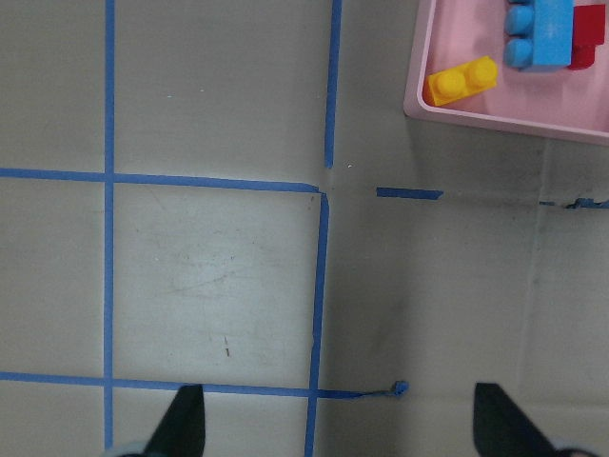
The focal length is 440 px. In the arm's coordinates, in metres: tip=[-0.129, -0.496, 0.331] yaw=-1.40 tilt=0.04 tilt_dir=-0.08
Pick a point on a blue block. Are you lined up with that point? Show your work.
Blue block: pixel (540, 24)
Spot straight below the gripper: (317, 258)
Error right in the picture ~ 0.222 m
Error up in the picture ~ 0.235 m
Picture right, in the arm's axes = (cos(yaw), sin(yaw)) = (cos(-1.40), sin(-1.40)) = (0.170, -0.985)
Picture up, in the arm's axes = (-sin(yaw), cos(yaw)) = (0.985, 0.170)
Move = error right * picture right + error up * picture up = 0.222 * (0.170, -0.985) + 0.235 * (0.985, 0.170) = (0.269, -0.179) m
Goal = tip + move = (-0.129, -0.496) + (0.269, -0.179) = (0.140, -0.675) m
Distance to move = sqrt(0.269**2 + (-0.179)**2) = 0.323 m
Lined up (within 0.02 m)? 0.323 >= 0.02, so no
